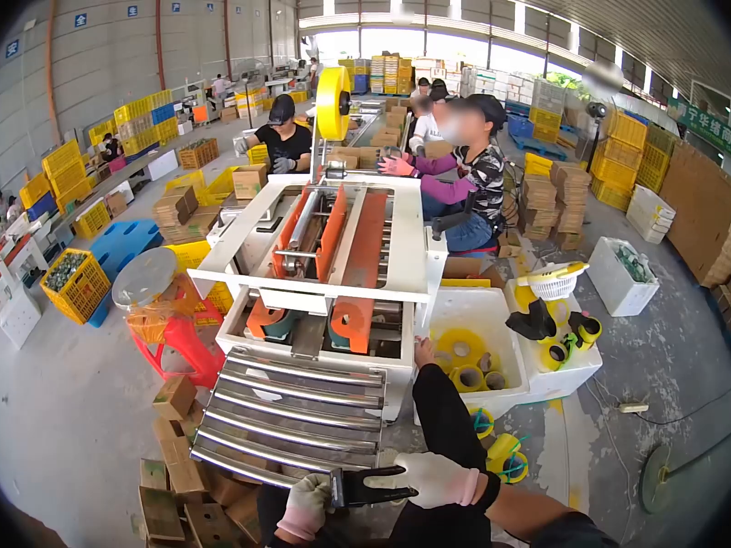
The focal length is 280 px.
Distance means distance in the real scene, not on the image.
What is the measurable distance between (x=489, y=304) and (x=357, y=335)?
730 mm

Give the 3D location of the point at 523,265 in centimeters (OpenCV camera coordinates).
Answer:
(112.9, -5.4, 177.5)

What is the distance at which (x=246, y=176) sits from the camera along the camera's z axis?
4.726 feet

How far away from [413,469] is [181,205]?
188.7 cm

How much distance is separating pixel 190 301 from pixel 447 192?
1203 millimetres

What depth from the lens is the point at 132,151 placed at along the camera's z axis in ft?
11.802

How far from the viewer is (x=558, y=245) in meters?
1.999

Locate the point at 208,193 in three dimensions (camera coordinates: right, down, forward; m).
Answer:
(-1.213, -0.612, 1.850)

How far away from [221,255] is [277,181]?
1.300 feet

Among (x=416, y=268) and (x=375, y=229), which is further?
(x=375, y=229)

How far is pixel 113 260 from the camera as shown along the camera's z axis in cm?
167.3

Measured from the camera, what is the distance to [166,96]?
4.081 metres

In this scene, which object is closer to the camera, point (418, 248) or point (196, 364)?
point (418, 248)

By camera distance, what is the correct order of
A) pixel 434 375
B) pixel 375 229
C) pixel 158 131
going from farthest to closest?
pixel 158 131 → pixel 375 229 → pixel 434 375

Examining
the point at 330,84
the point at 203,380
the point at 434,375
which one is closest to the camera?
the point at 330,84

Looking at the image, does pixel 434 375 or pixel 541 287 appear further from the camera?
pixel 541 287

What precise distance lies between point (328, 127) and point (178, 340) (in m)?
0.925

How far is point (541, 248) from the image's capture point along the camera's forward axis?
6.516ft

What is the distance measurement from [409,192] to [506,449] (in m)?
1.022

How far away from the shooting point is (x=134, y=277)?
811mm

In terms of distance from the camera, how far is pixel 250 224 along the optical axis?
29.02 inches

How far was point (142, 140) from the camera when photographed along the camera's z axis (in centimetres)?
363.5

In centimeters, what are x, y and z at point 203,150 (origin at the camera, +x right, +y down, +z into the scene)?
(-254.0, -191.4, 352.7)
